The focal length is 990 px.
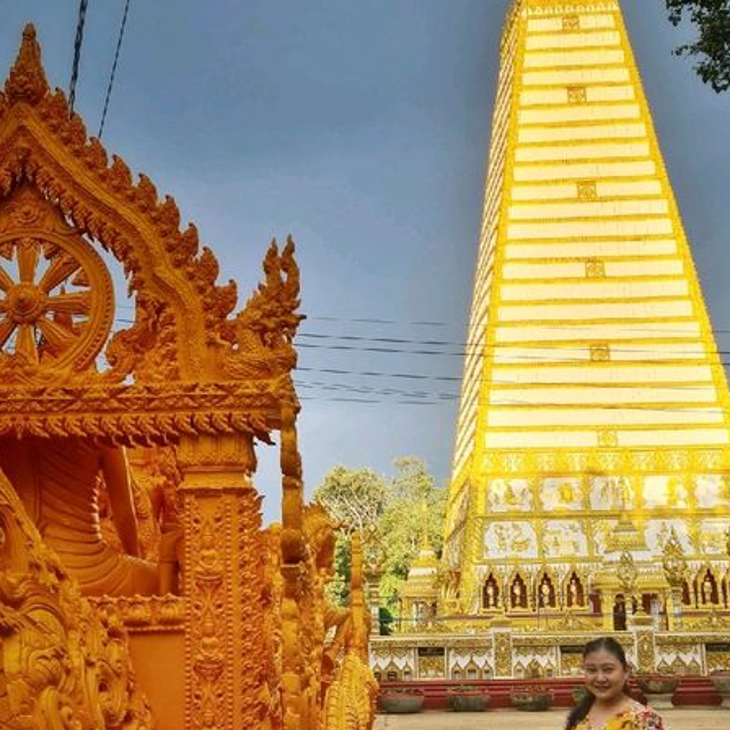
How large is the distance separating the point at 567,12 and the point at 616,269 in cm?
1047

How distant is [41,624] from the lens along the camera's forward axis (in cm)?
253

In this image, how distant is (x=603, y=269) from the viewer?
31.7m

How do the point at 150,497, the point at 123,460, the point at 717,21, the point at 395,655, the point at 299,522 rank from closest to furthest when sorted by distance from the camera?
the point at 299,522, the point at 123,460, the point at 150,497, the point at 717,21, the point at 395,655

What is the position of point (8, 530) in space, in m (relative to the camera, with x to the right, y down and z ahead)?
(-0.92, 0.43, 2.55)

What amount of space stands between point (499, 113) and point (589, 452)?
14.4 metres

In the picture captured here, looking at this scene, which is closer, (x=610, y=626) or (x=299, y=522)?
(x=299, y=522)

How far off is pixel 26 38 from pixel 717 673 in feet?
52.7

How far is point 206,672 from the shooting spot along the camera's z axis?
3056 millimetres

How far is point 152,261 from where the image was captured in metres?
3.47

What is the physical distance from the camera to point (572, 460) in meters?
29.6

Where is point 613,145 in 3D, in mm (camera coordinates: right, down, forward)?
(8401, -7412, 33414)

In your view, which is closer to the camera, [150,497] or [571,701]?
[150,497]

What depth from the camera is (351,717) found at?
476 centimetres

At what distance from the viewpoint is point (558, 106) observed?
34.1 m

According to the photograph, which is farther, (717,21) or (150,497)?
(717,21)

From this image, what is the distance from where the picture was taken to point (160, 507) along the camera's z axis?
208 inches

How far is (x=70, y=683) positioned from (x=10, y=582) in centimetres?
31

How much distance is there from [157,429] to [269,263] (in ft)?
2.20

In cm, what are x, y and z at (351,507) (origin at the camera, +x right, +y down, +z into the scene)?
(-69, 709, 4920)

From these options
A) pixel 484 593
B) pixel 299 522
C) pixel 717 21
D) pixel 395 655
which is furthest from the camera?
pixel 484 593

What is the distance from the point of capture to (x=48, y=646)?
2505mm

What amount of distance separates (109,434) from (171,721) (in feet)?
3.11
